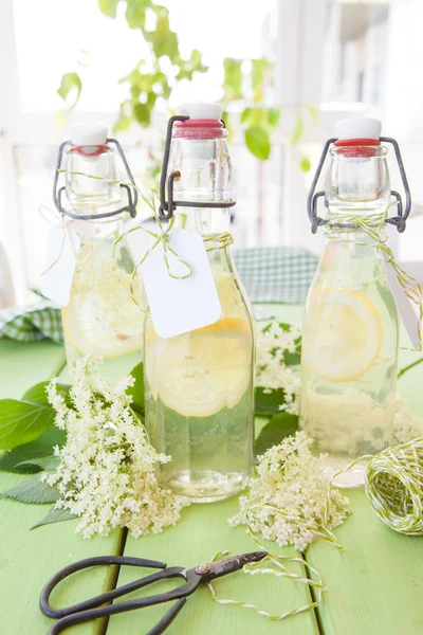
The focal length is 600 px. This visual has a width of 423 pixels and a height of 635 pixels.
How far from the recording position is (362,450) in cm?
52

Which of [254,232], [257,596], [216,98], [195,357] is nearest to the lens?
[257,596]

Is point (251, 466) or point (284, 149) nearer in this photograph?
point (251, 466)

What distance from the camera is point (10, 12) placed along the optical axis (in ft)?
7.39

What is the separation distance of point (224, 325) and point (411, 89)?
2.39 meters

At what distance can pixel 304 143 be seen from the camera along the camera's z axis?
2.54 m

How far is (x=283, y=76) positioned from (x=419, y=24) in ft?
1.88

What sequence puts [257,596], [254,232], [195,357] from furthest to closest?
[254,232] → [195,357] → [257,596]

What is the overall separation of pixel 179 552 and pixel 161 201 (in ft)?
0.84

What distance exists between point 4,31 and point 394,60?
157 cm

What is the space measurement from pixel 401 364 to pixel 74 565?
546 mm

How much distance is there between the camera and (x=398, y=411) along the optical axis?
601mm

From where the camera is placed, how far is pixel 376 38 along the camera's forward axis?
247 cm

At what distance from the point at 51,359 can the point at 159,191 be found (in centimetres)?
49

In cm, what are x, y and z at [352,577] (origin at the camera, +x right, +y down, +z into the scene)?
(10, 18, 41)

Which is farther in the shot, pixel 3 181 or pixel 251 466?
pixel 3 181

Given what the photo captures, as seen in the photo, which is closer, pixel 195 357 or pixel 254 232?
pixel 195 357

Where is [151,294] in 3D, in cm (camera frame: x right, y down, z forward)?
(-5, -2, 46)

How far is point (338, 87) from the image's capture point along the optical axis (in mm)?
2518

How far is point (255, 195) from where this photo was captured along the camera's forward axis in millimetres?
2719

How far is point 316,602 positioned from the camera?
15.0 inches

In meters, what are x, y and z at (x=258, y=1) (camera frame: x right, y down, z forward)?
(0.19, -1.27, 2.40)

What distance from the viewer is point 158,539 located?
0.45 m
